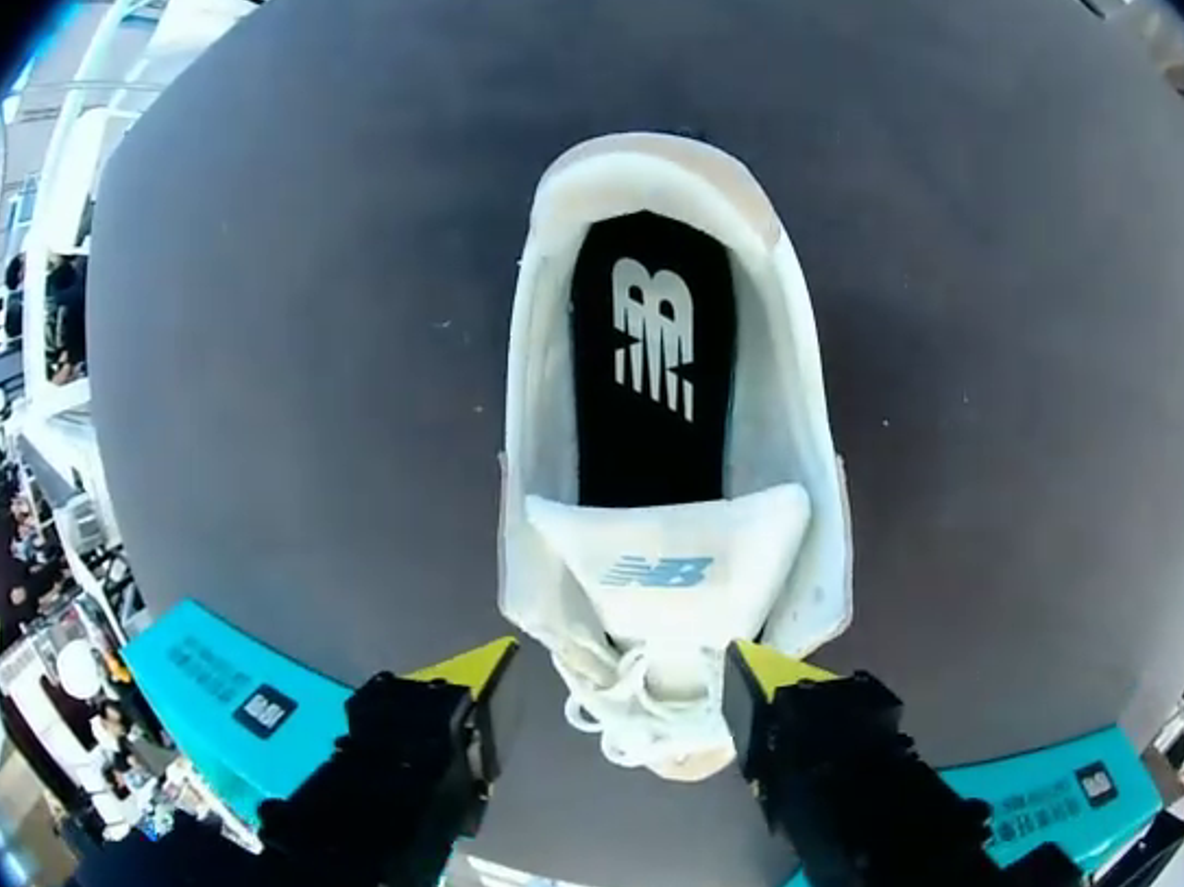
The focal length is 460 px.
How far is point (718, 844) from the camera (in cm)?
31.9
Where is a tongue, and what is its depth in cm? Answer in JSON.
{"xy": [687, 582], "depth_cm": 12.1}
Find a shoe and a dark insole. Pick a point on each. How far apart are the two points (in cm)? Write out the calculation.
Shoe: pixel (687, 365), depth ≈ 16.0 cm
Dark insole: pixel (650, 288), depth ≈ 15.3 cm
Difference across the image ≈ 2.9 cm
Depth difference = 16.0 − 15.3 = 0.7 cm
Straight-line distance = √(difference across the image² + depth difference²) = √(2.9² + 0.7²) = 3.0 cm
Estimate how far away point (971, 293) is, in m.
0.16
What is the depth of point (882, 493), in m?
0.20
